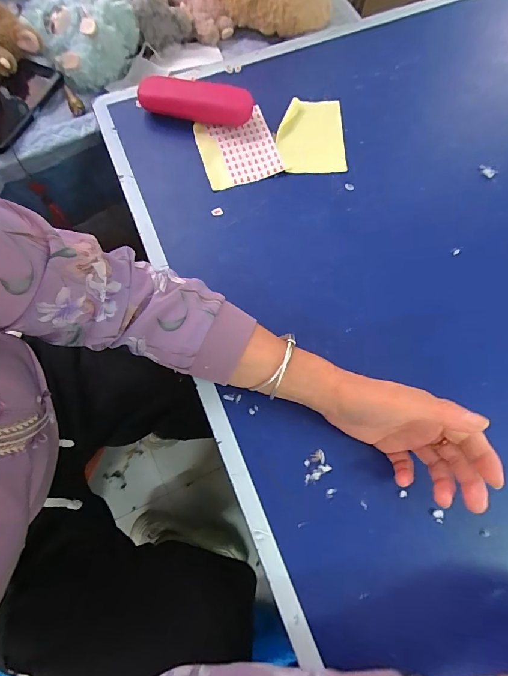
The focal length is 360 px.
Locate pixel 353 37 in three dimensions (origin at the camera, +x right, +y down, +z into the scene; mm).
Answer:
(148, -451, 554)

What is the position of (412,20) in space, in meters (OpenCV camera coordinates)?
(0.241, -0.484, 0.569)

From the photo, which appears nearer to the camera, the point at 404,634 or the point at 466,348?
the point at 404,634

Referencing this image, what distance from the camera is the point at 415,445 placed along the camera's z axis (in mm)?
343

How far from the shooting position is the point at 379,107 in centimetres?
51.2

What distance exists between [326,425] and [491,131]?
0.469 meters

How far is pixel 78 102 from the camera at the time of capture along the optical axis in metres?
0.508

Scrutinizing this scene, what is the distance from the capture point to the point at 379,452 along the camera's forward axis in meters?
0.369

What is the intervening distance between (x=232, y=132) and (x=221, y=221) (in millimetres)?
132

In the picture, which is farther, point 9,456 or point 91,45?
point 91,45

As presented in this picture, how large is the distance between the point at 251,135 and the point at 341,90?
0.155 metres

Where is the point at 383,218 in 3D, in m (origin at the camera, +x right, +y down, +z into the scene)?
(0.157, -0.146, 0.451)

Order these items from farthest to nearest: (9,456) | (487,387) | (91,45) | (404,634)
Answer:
(91,45) > (487,387) > (404,634) > (9,456)

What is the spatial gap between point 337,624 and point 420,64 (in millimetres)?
708

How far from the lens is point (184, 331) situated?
1.089 feet

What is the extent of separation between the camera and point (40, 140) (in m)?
0.493

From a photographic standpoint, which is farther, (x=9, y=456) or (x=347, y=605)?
(x=347, y=605)

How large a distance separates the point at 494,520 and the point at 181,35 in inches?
28.78

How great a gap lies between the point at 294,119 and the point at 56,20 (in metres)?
0.357

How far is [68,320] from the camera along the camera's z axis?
295 millimetres

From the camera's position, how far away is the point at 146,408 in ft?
1.611

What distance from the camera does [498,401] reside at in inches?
15.48

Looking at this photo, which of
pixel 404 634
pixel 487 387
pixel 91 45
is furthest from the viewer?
pixel 91 45
